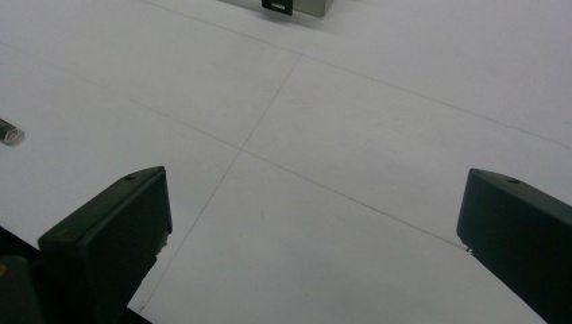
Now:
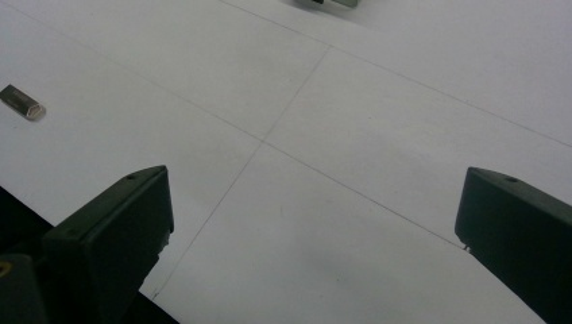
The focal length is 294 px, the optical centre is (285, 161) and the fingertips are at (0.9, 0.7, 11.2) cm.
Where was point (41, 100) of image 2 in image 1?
[19, 125]
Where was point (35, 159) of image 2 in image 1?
[15, 183]
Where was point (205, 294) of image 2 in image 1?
[192, 303]
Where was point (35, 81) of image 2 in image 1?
[13, 106]
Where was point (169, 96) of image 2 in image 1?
[147, 112]
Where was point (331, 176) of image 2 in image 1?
[310, 178]
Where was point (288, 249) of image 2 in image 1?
[272, 251]
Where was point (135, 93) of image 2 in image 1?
[114, 112]
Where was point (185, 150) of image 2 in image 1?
[165, 163]
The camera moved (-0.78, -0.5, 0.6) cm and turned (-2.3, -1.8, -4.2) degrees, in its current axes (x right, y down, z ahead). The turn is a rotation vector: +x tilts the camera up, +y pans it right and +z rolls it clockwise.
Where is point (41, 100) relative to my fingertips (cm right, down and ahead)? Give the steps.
In image 1: (19, 125)
Lens distortion: small
Without the rotation = (19, 125) rotated by (2.3, 1.8, 4.2) degrees = (37, 95)
Parallax in y = 95 − 100 = -5 px, too small to triangulate
Depth by eye ≈ 20.8 cm
Right of the camera ≈ -17.4 cm
Down from the camera ≈ -4.4 cm
Offset = (right, down, depth) − fingertips = (-17.4, -4.4, 20.8) − (0.9, 0.7, 11.2) = (-18.3, -5.1, 9.6) cm
Between the fingers? no
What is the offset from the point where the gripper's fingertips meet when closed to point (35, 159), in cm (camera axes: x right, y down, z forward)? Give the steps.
In image 1: (15, 183)
Lens distortion: small
Without the rotation = (15, 183) rotated by (2.3, 1.8, 4.2) degrees = (31, 152)
Parallax in y = 152 − 159 = -7 px, too small to triangulate
Depth by eye ≈ 19.0 cm
Right of the camera = (x − centre x) × depth ÷ focal length = (35 − 285) × 19.0 ÷ 294 = -16.2 cm
Down from the camera = (y − centre y) × depth ÷ focal length = (159 − 161) × 19.0 ÷ 294 = -0.1 cm
Offset = (right, down, depth) − fingertips = (-16.2, -0.1, 19.0) − (0.9, 0.7, 11.2) = (-17.1, -0.8, 7.8) cm
Between the fingers? no
